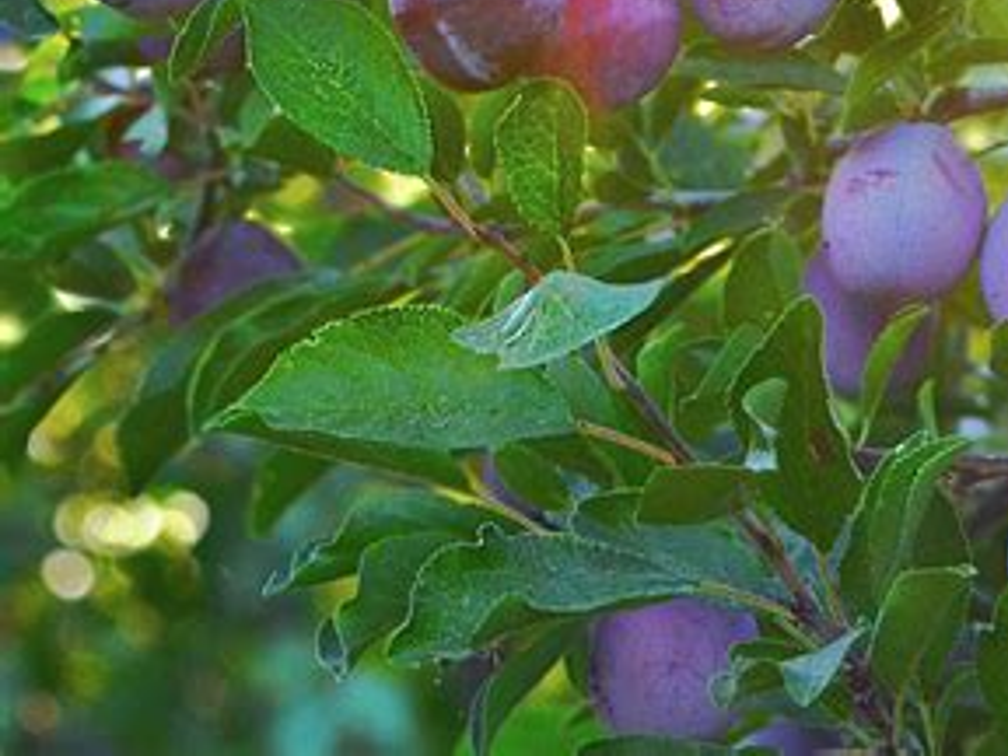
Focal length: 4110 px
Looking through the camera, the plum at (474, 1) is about 949 mm away.
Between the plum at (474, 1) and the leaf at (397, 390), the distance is 97 mm.
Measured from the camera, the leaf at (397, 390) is 907 mm away.
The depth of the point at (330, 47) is 930 mm.
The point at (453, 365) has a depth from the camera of 912 mm.
